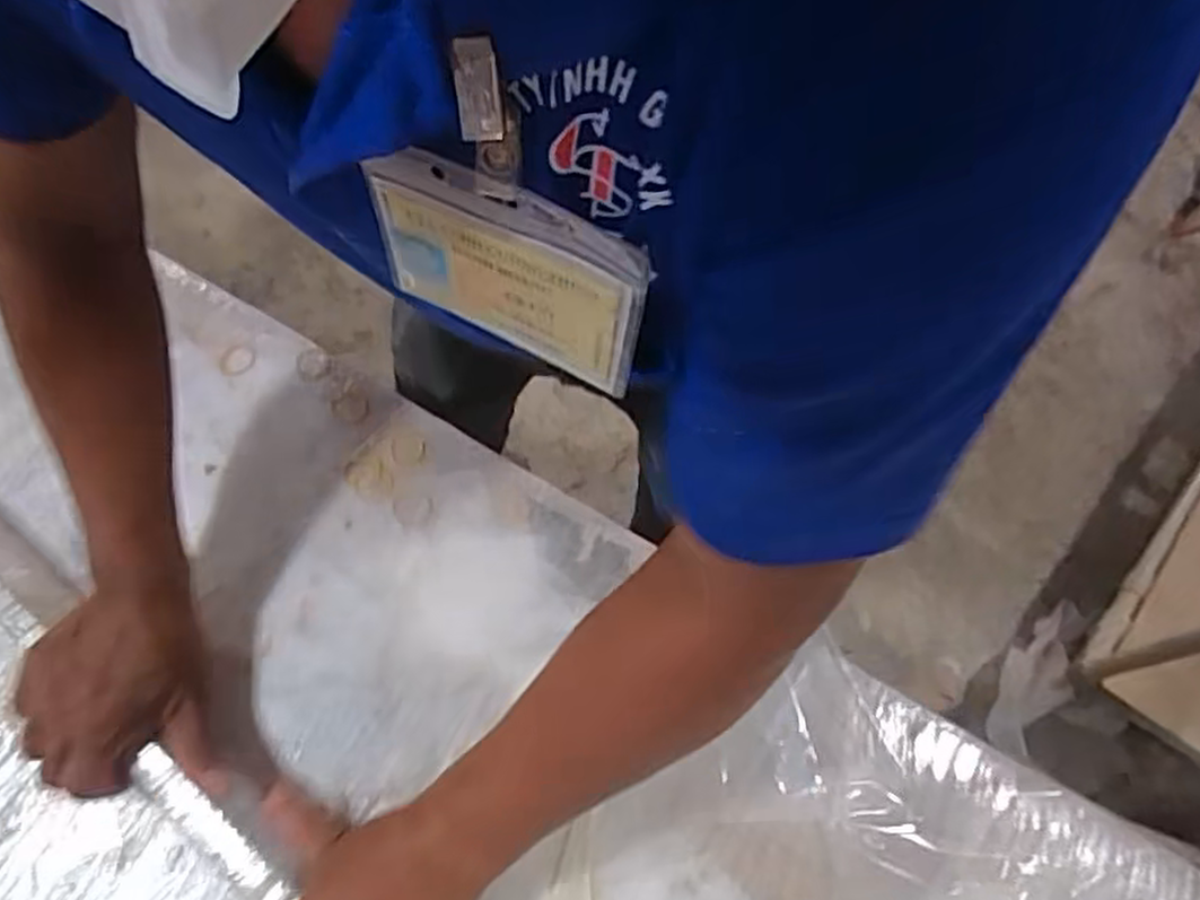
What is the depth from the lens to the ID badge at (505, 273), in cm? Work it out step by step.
Opposite edges: (362, 168), (643, 309)
Real size parallel to the image plane ≈ 10.3 cm
Size in pixels = √((643 − 362)² + (309 − 168)²) = 314 px
Focal length ≈ 830 px
Depth = focal length × real size / size in pixels = 830 × 10.3 / 314 = 27.2 cm
